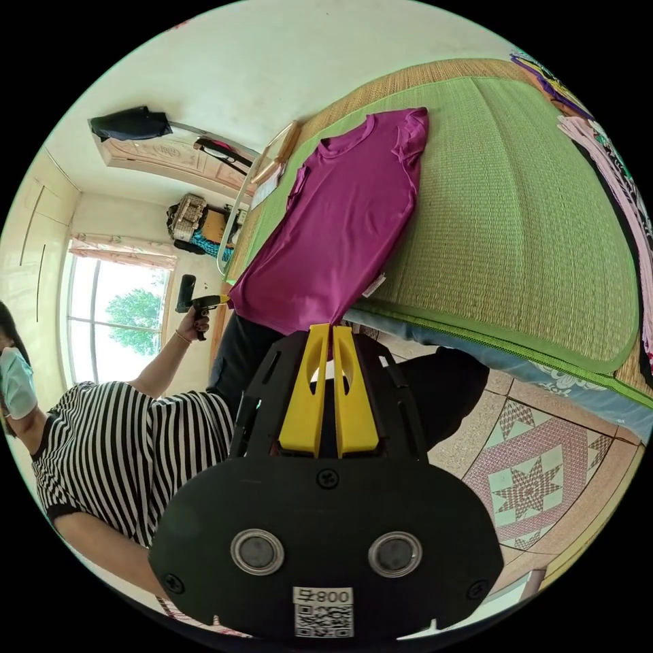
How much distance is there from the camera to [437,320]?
204 mm

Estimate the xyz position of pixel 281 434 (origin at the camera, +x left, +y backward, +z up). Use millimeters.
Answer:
(16, -62, -37)

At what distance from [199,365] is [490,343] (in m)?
3.320

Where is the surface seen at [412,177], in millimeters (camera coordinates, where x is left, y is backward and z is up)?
(-145, -231, 252)

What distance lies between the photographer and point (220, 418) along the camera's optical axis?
13.19 inches

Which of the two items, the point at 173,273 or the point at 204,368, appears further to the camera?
the point at 204,368

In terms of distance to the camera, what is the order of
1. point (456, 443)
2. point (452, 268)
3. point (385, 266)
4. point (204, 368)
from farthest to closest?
point (204, 368) > point (456, 443) > point (385, 266) > point (452, 268)

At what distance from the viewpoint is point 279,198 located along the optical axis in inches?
24.66

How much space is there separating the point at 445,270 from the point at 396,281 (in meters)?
0.070

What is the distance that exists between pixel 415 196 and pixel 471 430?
72.7 cm

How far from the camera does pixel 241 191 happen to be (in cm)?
85.4

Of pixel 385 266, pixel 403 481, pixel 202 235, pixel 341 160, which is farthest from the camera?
pixel 202 235

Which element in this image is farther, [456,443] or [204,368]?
[204,368]

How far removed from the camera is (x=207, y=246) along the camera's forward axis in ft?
6.306

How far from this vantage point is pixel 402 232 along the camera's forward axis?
0.819 ft

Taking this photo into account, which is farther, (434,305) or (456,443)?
(456,443)

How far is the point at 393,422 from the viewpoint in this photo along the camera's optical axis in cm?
6.5

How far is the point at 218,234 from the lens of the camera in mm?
1869

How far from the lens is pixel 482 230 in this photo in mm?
167

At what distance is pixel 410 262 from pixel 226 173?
75.86 inches

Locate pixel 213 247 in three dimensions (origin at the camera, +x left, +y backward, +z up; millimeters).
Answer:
(1318, -1922, 1001)

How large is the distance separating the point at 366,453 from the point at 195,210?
7.993ft

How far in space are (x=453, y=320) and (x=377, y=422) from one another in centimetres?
18.5
